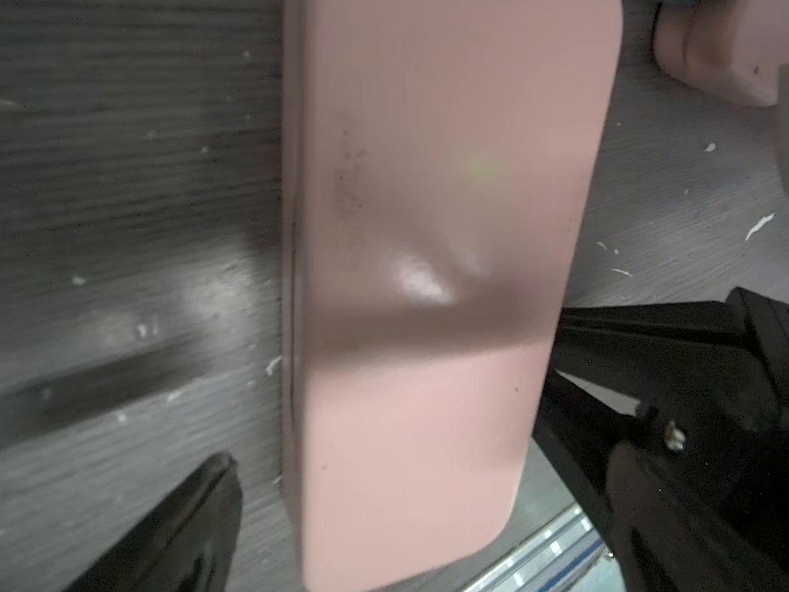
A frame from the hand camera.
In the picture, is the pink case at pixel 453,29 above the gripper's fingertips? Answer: yes
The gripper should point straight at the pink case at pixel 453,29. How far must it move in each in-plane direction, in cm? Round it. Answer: right by 1, up by 8
